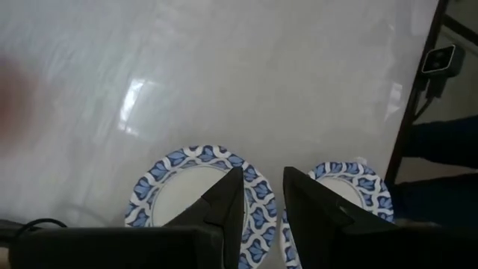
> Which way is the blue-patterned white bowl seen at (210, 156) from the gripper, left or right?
left
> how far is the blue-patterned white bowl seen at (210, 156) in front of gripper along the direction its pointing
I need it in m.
0.179
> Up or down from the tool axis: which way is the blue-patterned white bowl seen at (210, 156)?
down
